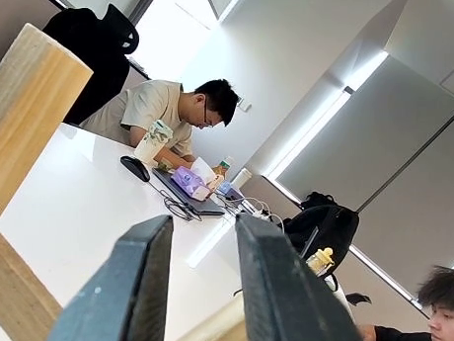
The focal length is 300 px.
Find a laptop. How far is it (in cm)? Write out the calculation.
Position in the image: (204, 208)
Edge pixels: (155, 175), (217, 216)
Apparent span = √((217 - 155)² + (216 - 175)²) = 74 px
Physical span ≈ 27.8 cm
Distance from the camera = focal length × physical span / apparent span = 300 × 27.8 / 74 = 112.7 cm
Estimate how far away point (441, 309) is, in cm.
82.1
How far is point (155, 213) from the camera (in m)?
0.753
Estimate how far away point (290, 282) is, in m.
0.066
